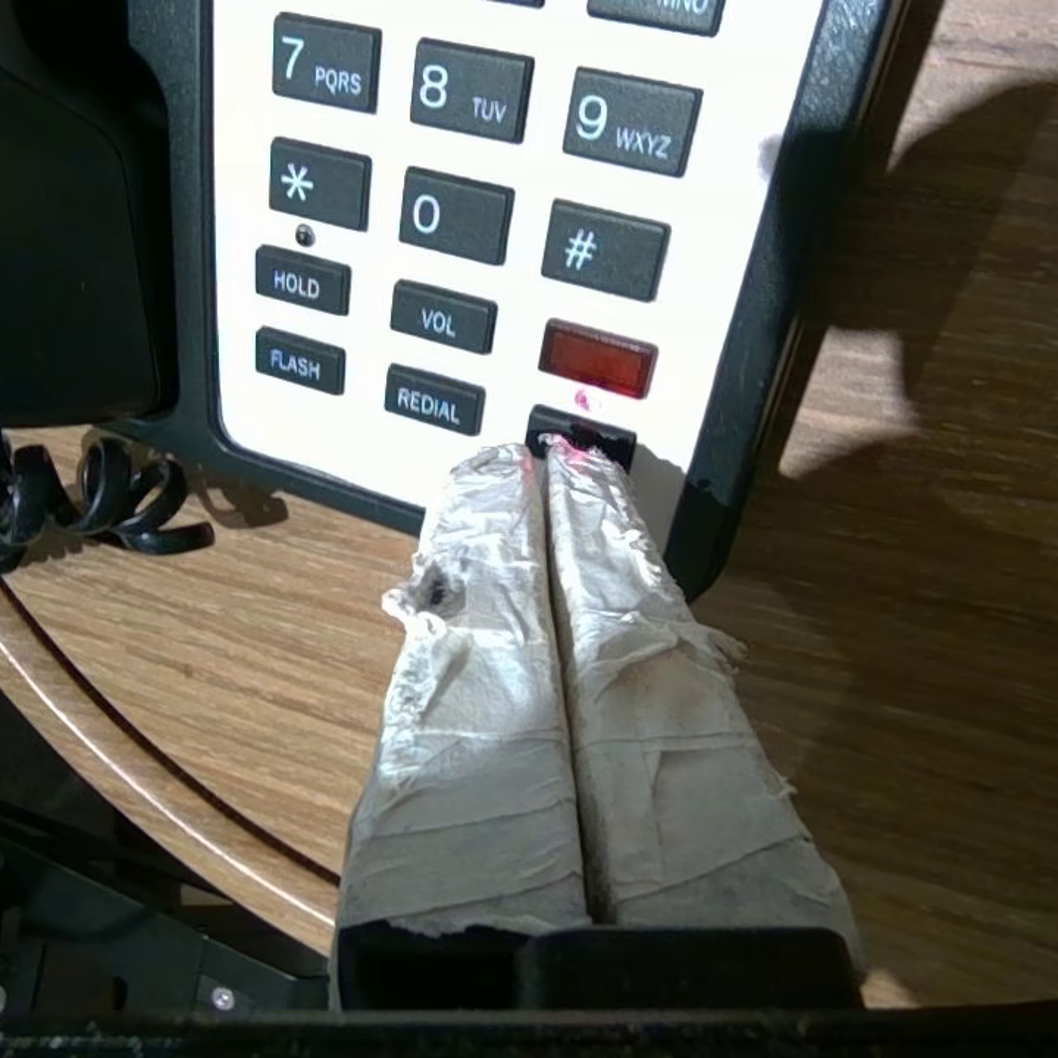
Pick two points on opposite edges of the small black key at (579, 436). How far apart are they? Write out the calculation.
Real span ≈ 1.4 cm
Endpoints: (528, 427), (636, 446)
Apparent span = √((636 - 528)² + (446 - 427)²) = 110 px
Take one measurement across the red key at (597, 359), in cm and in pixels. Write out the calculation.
Real span ≈ 1.4 cm
Endpoints: (543, 344), (653, 375)
Apparent span = √((653 - 543)² + (375 - 344)²) = 114 px
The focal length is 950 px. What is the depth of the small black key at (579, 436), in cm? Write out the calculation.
Depth = focal length · real span / apparent span = 950 · 1.4 / 110 = 12.1 cm
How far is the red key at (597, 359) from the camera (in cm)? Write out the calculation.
Depth = focal length · real span / apparent span = 950 · 1.4 / 114 = 11.7 cm
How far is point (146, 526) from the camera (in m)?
0.157
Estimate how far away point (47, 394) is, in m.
0.134
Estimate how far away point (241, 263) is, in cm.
12.9
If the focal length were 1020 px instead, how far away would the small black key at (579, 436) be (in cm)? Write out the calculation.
Depth = focal length · real span / apparent span = 1020 · 1.4 / 110 = 13.0 cm
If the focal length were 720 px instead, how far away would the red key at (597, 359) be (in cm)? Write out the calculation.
Depth = focal length · real span / apparent span = 720 · 1.4 / 114 = 8.8 cm
